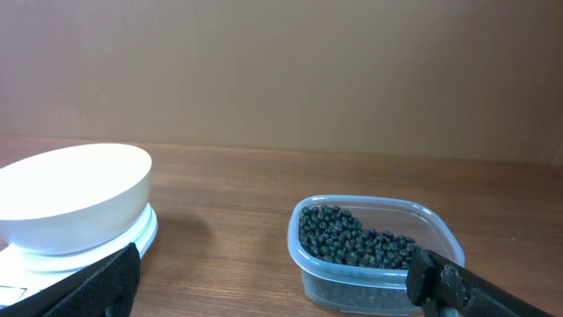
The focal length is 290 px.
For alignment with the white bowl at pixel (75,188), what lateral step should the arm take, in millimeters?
left by 271mm
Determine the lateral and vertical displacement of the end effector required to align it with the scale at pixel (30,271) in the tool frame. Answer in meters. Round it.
left by 0.25m, down by 0.15m
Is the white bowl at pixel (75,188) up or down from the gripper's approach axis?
down
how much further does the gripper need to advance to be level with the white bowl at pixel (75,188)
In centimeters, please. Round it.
25cm
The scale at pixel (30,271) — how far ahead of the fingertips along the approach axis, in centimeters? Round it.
14cm
